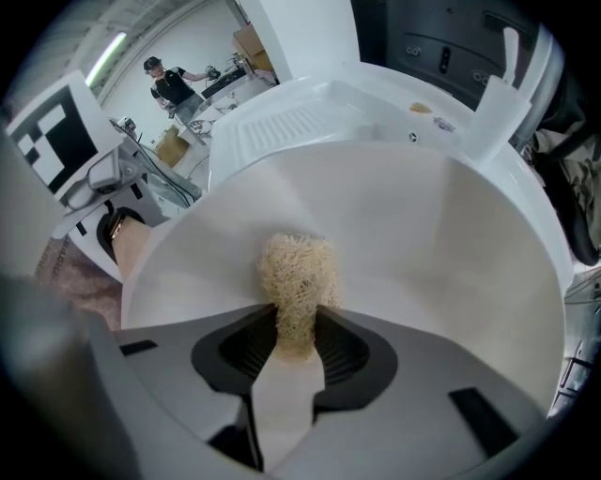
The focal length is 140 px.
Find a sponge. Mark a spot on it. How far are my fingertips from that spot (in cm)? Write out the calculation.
Where the fingertips would meet: pixel (289, 303), depth ≈ 10.7 cm
Sponge: pixel (297, 267), depth ≈ 9.7 cm
Forward = object depth − fingertip depth = 9.7 − 10.7 = -1.0 cm
Right of the fingertips ≈ 0.6 cm
Down from the fingertips ≈ -3.2 cm
Total distance = √(forward² + right² + down²) = √((-1.0)² + 0.6² + (-3.2)²) = 3.4 cm
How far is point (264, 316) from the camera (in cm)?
8.9
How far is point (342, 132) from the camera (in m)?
0.245
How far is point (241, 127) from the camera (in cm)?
29.5
